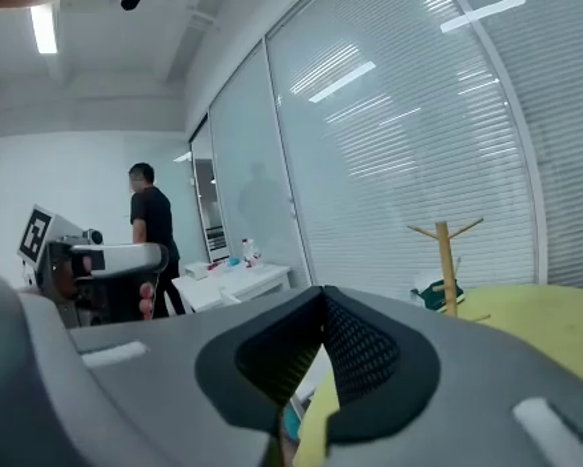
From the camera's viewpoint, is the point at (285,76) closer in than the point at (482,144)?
no
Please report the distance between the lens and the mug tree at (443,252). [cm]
It's roughly 30 cm from the lens.
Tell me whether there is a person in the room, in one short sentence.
Yes, there is a person in the room.
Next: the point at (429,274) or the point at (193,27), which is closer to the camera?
The closer one is the point at (429,274).
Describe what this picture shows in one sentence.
Past dark gripper jaws in the foreground, a room with large glass panels and blinds holds a wooden stand with pegs on a yellow-green surface, a white table with small items, and a dark-haired person in dark clothes near another handheld device with a black-and-white marker.
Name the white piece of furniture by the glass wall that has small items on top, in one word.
Table
